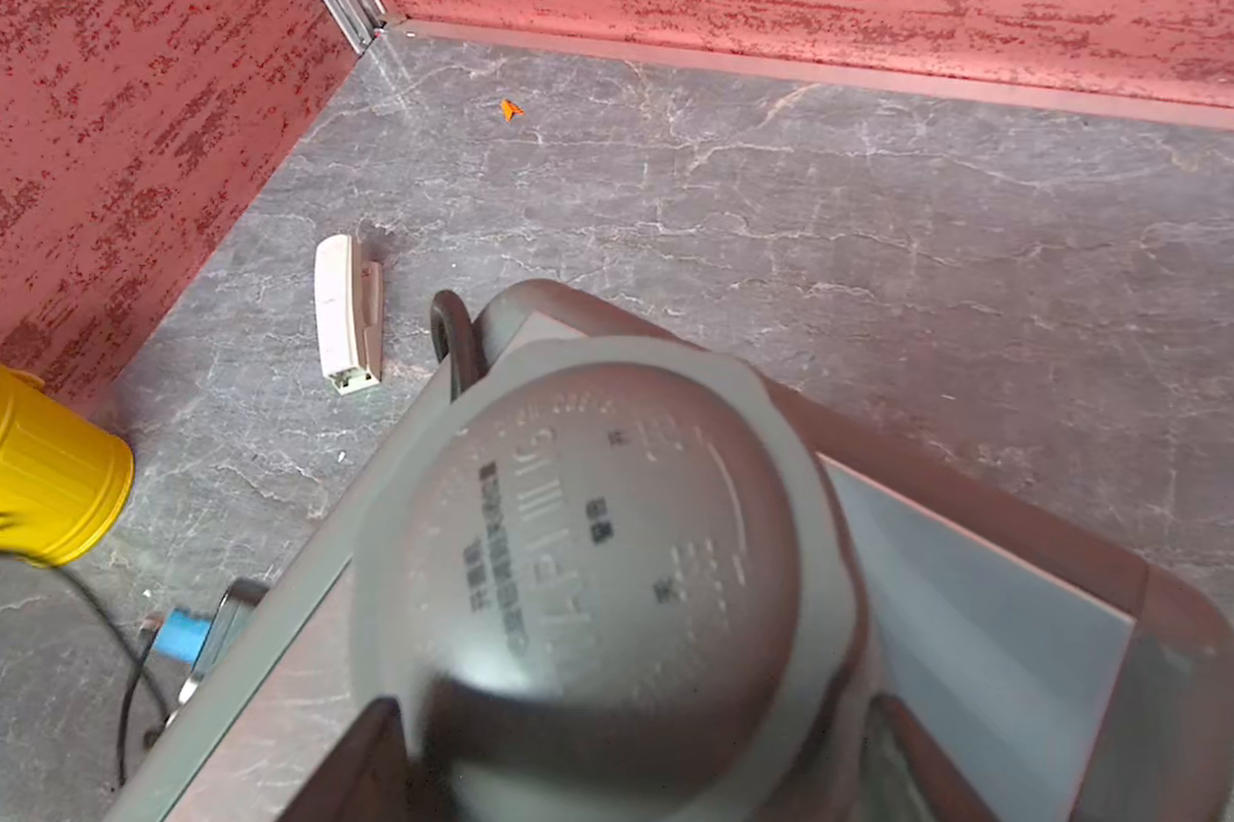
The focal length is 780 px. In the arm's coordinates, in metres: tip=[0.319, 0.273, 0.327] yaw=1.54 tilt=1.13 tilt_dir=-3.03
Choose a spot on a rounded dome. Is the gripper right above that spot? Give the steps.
Rounded dome: at (611, 623)
Spot straight below the gripper: (627, 751)
Gap right in the picture ≈ 0.003 m
Gap up in the picture ≈ 0.009 m
Picture right, in the arm's axes = (cos(yaw), sin(yaw)) = (cos(1.54), sin(1.54)) = (0.031, 1.000)
Picture up, in the arm's axes = (-sin(yaw), cos(yaw)) = (-1.000, 0.031)
Move = gap right × picture right + gap up × picture up = 0.003 × (0.031, 1.000) + 0.009 × (-1.000, 0.031) = (-0.009, 0.003) m
Target = tip + move = (0.319, 0.273) + (-0.009, 0.003) = (0.310, 0.276) m
Length of the move = √((-0.009)² + 0.003²) = 0.009 m
Lined up (within 0.02 m)? 0.009 < 0.02, so yes
